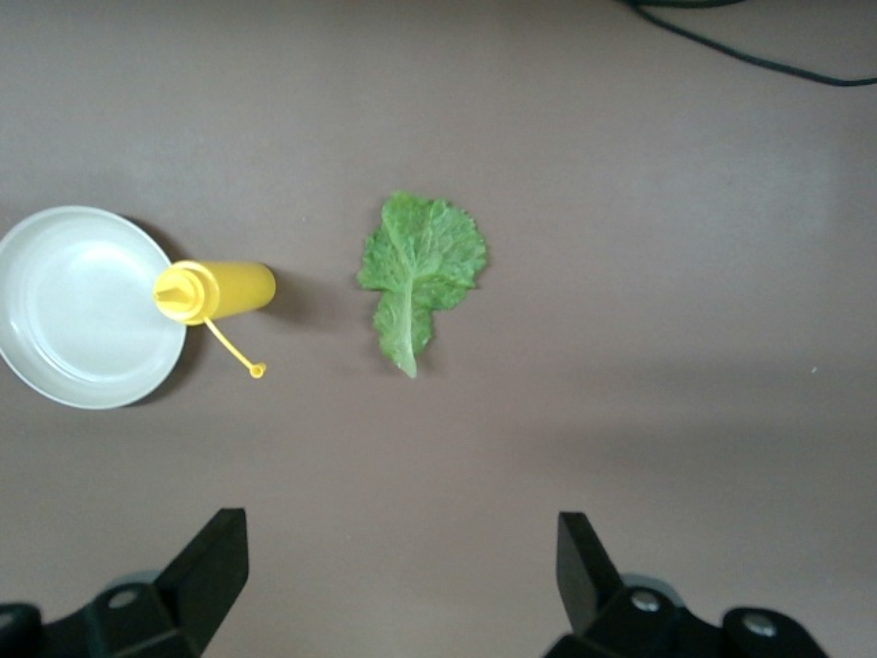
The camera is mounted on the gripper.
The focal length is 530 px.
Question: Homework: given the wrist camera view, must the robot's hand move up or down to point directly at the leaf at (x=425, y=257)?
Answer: up

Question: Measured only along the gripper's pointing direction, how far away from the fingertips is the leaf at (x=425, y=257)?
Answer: 356 mm

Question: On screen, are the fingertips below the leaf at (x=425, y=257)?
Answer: yes

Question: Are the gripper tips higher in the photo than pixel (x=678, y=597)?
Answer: yes

